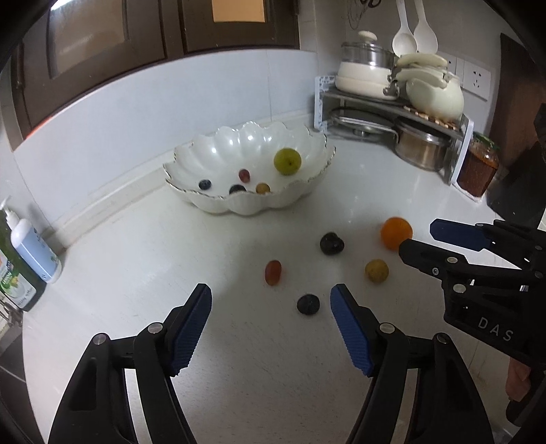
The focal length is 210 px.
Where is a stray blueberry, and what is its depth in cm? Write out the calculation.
Pixel: (307, 306)
Edge pixels: (303, 314), (313, 294)
Span in pixels = √((313 − 303)² + (314 − 294)²) = 22 px
Actual span ≈ 2.2 cm
Distance from the camera = focal length × actual span ÷ span in pixels = 210 × 2.2 ÷ 22 = 21.0 cm
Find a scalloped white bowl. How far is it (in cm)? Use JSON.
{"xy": [215, 157], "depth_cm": 40.5}
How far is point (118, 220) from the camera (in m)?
0.328
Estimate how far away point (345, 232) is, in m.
0.272
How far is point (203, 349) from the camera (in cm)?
17.5
